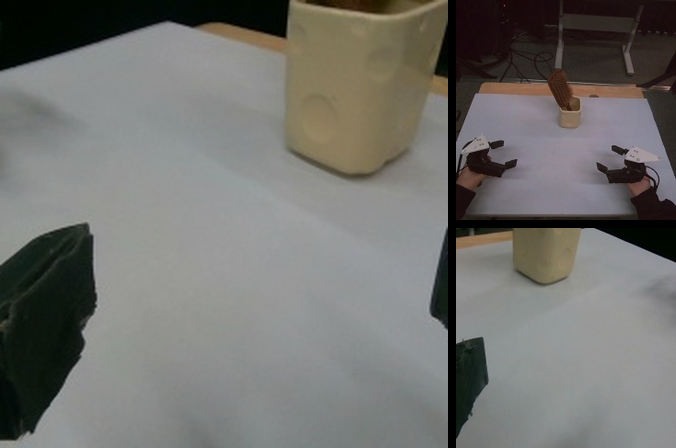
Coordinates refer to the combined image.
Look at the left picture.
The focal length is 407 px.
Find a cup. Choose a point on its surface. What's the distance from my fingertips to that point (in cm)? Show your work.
Where the fingertips would meet: at (253, 247), depth: about 11.2 cm
Cup: at (361, 84), depth: about 24.3 cm
Ahead = object depth - fingertip depth = 24.3 - 11.2 = 13.1 cm
Right of the fingertips: about 7.5 cm
Down from the fingertips: about -9.0 cm
Total distance = sqrt(ahead^2 + right^2 + down^2) = sqrt(13.1^2 + 7.5^2 + (-9.0)^2) = 17.6 cm
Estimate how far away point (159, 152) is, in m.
0.339
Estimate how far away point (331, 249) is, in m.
0.240
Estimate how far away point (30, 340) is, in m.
0.067
